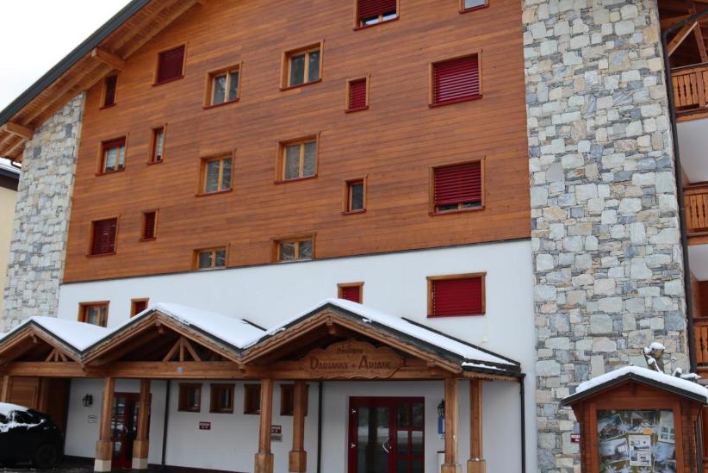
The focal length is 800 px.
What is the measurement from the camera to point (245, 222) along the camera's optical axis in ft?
69.1

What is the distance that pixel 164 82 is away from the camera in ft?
78.5

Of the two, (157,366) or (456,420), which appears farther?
(157,366)

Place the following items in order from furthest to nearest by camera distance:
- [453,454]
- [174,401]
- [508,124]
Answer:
[174,401] → [508,124] → [453,454]

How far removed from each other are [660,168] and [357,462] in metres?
9.03

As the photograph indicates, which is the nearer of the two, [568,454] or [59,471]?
[568,454]

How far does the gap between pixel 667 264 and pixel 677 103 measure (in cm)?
349

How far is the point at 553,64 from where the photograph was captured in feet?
56.8

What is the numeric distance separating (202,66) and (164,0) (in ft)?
7.61

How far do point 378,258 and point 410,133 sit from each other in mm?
3054

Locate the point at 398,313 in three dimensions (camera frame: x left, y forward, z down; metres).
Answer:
(-1.00, 18.13, 1.73)

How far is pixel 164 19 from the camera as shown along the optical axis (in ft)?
79.2

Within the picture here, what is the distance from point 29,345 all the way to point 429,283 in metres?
10.8

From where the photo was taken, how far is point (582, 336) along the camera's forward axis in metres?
15.8

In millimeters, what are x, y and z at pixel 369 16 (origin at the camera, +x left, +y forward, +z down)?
(-409, 20516, -5640)

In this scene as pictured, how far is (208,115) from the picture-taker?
22683 mm

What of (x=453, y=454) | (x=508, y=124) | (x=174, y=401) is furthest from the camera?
(x=174, y=401)

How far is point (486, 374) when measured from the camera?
14.9 metres

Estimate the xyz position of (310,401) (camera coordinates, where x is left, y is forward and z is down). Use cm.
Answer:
(101, 1884, 385)

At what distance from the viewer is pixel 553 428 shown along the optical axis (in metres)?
15.7

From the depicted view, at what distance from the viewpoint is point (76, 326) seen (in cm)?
2154

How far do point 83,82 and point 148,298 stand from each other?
7854 millimetres

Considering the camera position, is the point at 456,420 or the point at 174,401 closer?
the point at 456,420
